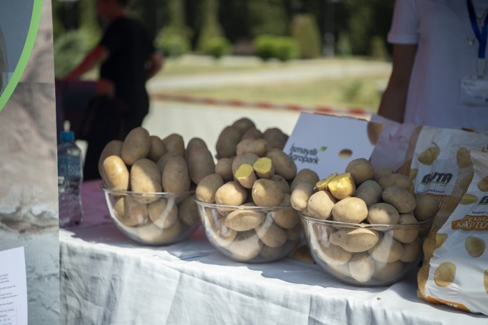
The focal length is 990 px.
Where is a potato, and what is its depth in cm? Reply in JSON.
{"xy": [355, 239], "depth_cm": 176.1}
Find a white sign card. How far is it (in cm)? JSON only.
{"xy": [330, 142], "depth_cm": 230.2}
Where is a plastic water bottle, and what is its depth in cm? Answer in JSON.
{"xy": [70, 180], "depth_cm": 243.8}
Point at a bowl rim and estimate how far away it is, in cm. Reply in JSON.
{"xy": [364, 224], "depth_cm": 175.4}
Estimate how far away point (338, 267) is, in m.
1.82
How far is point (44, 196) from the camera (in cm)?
188.7
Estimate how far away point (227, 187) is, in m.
1.95
